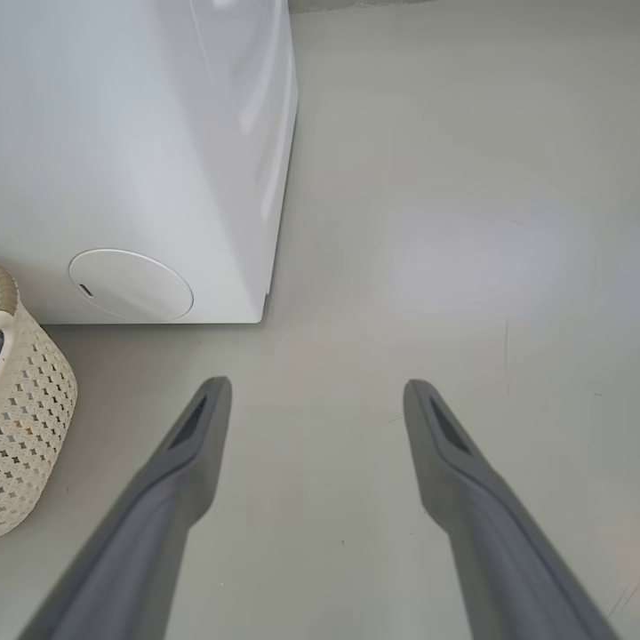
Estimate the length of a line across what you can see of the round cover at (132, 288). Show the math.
True size ~ 10.2 cm
Opposite edges: (69, 265), (189, 310)
Size in pixels = sqrt((189 - 69)**2 + (310 - 265)**2) = 128 px
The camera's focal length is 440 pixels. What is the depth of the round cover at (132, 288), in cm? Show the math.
Distance = focal length * true size / size in pixels = 440 * 10.2 / 128 = 35.1 cm
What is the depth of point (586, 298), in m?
0.403
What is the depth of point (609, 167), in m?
0.496
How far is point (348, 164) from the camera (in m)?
0.556
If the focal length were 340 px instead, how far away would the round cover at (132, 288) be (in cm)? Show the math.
Distance = focal length * true size / size in pixels = 340 * 10.2 / 128 = 27.1 cm
